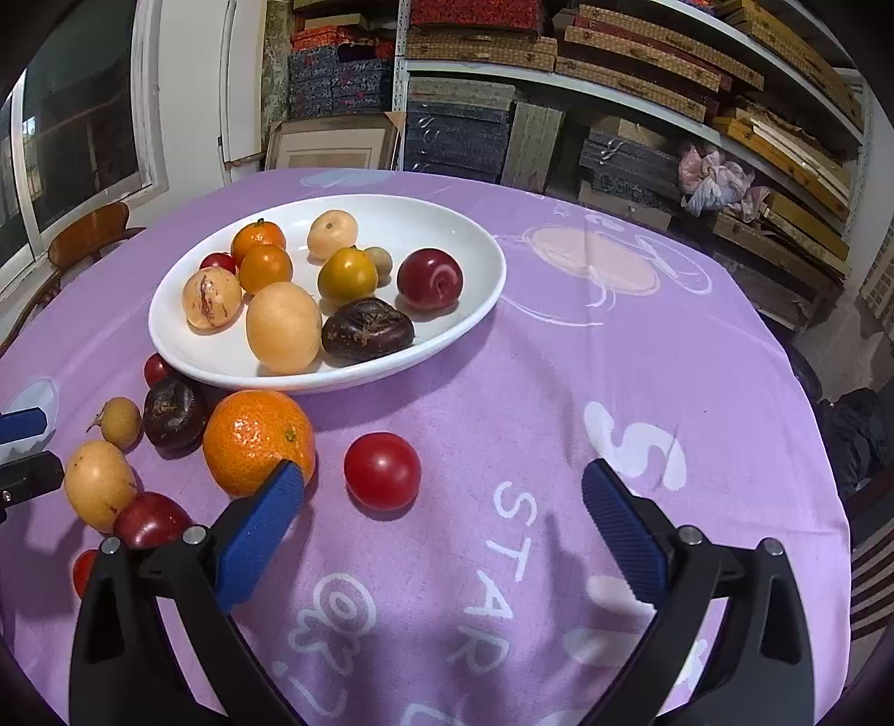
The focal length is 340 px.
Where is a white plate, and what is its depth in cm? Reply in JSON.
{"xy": [402, 225], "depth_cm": 29.8}
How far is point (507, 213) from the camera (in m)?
0.414
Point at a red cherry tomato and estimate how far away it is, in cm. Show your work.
Location: (383, 472)
Endpoints: (344, 471), (421, 471)
Size in the image = 421 − 344 = 77 px
Physical size ≈ 3.0 cm
Depth = focal length × physical size / size in the image = 340 × 3.0 / 77 = 13.2 cm
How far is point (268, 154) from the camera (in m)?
1.178
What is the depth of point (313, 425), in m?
0.164
